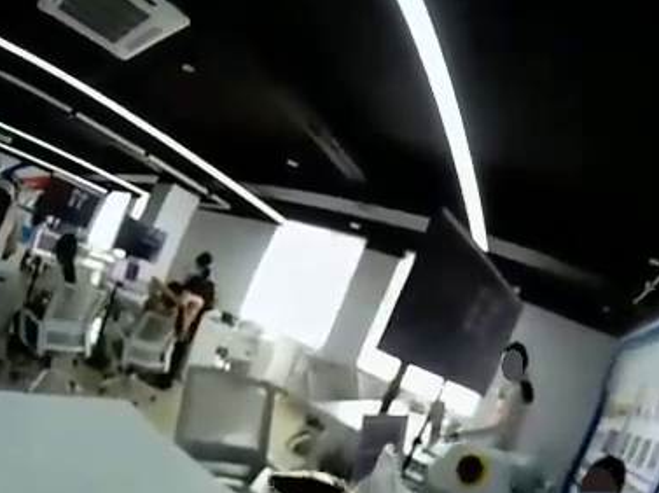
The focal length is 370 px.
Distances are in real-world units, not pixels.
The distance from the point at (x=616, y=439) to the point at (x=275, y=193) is 5.06 metres.
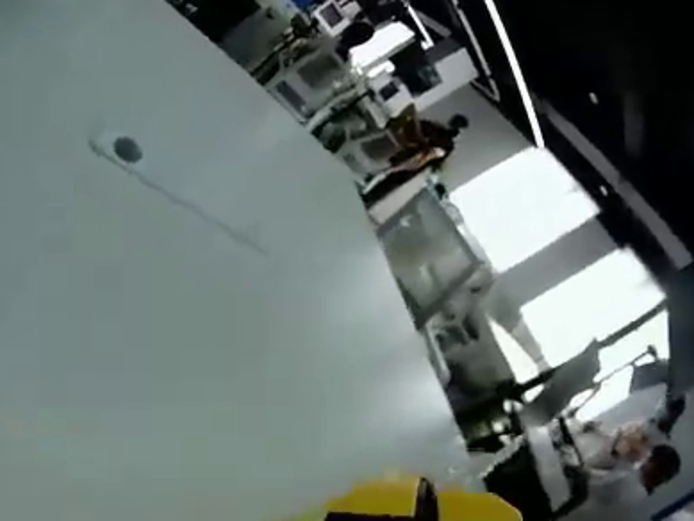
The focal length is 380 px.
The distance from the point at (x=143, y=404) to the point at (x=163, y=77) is 0.48 metres.
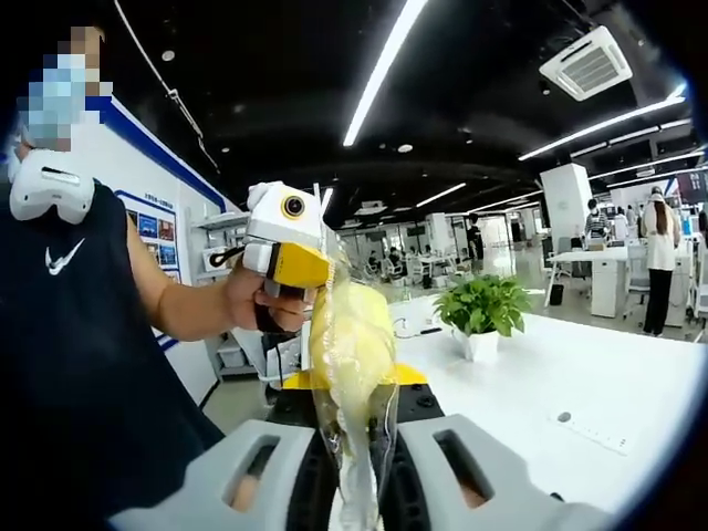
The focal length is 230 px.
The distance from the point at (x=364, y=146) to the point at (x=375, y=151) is 0.24 metres.
